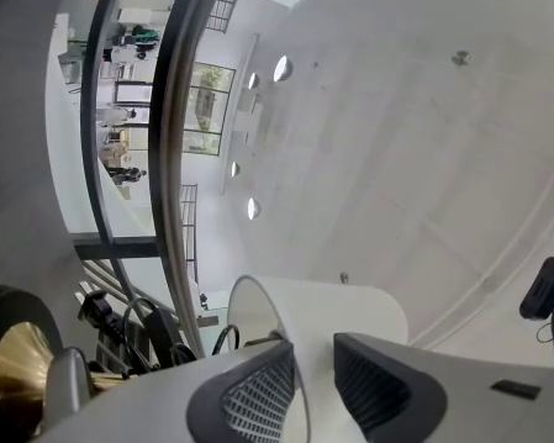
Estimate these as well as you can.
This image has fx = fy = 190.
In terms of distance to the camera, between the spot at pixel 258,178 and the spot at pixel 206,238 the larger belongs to the spot at pixel 258,178.
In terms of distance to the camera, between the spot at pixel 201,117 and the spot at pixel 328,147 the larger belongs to the spot at pixel 201,117.
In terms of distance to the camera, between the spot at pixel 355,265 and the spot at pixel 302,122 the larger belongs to the spot at pixel 302,122.
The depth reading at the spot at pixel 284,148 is 5.42 meters.
